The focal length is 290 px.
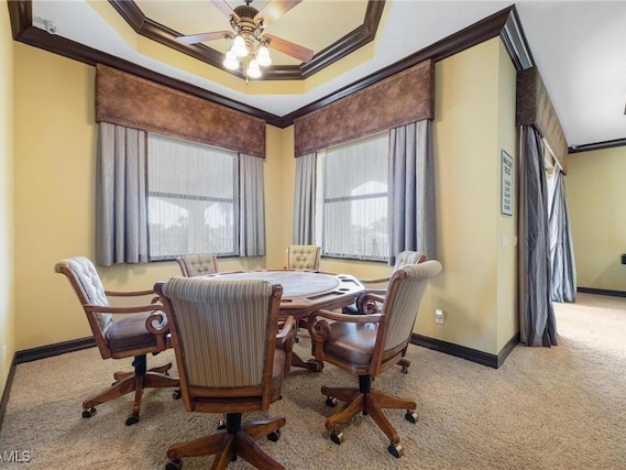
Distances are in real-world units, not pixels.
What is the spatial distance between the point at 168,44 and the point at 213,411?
352 centimetres

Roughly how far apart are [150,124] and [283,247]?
243cm

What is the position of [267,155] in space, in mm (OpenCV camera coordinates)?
(-712, -1239, 4462)

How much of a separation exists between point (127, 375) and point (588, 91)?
5.68 meters

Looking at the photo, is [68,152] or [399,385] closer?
[399,385]

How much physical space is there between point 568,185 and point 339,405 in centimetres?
671

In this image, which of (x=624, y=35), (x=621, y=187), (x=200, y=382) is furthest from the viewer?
(x=621, y=187)

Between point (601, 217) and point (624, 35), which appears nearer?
point (624, 35)

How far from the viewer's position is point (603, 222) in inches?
217

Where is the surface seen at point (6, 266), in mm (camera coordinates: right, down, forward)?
(-2273, 237, 2065)

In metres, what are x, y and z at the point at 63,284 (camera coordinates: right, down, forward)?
(-2.40, 0.48, 2.69)

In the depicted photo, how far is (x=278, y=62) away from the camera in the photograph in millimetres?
3568

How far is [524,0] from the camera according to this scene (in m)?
2.22

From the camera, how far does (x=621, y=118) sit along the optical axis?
437 cm

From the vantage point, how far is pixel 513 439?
1.63 metres

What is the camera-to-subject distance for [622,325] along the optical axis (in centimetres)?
375

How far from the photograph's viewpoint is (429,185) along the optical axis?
2.87m

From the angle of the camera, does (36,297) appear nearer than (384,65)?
Yes

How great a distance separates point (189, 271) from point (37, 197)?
4.92ft

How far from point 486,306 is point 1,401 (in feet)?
11.8

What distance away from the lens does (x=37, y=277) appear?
2.58 metres

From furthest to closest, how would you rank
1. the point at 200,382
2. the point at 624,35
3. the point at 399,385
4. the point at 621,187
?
the point at 621,187 → the point at 624,35 → the point at 399,385 → the point at 200,382

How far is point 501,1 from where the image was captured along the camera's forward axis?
2.26 metres
